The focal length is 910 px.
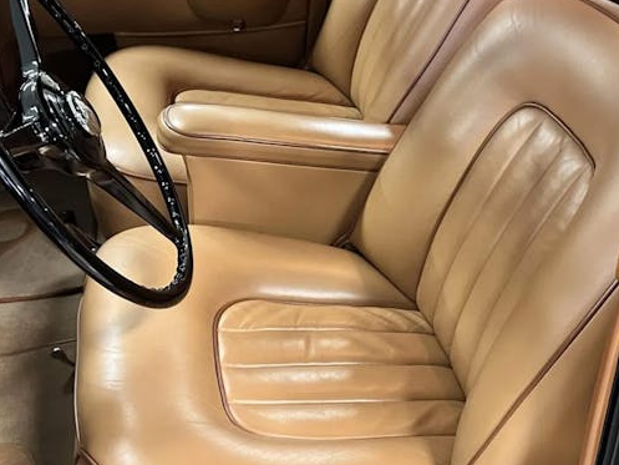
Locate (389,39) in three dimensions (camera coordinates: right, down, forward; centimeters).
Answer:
(17, -41, 194)

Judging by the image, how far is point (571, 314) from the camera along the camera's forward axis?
38.3 inches

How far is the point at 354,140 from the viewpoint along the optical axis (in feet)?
5.52

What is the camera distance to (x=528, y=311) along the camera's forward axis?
1.06m

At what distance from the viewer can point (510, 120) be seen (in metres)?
1.29

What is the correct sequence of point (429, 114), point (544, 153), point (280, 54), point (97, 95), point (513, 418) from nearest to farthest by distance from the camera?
point (513, 418), point (544, 153), point (429, 114), point (97, 95), point (280, 54)

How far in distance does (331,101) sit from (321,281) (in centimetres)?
71

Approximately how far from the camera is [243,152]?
65.3 inches

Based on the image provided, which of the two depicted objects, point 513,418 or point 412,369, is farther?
point 412,369

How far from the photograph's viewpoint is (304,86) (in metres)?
2.20

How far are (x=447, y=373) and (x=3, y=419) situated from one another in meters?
0.90

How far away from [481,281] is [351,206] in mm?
519

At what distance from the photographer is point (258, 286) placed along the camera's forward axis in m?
1.53

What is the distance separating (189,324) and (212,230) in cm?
31

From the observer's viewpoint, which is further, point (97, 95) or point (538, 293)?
point (97, 95)

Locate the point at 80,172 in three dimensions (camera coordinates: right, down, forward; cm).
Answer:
(-32, -8, 133)

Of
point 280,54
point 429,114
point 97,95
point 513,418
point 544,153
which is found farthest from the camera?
point 280,54

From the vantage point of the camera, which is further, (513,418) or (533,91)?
(533,91)

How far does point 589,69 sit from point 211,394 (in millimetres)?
666

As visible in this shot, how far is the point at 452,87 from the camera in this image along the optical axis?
4.75ft

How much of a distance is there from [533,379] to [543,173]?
0.32 meters

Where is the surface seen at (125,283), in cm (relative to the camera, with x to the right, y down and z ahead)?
(-24, 7, 120)

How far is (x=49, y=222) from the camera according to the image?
1126 mm
